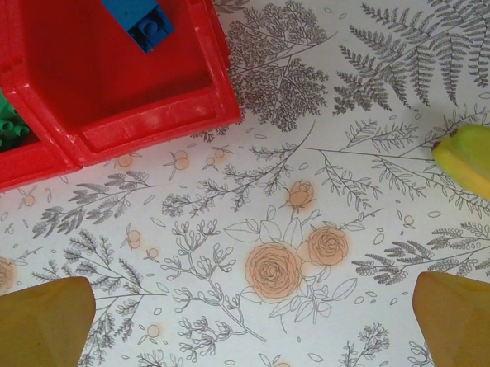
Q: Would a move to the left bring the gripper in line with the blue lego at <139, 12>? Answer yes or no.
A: yes
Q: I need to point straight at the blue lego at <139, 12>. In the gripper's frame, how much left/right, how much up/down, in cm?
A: 8.1 cm left, 7.6 cm up
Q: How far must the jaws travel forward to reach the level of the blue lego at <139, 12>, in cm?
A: 19.2 cm
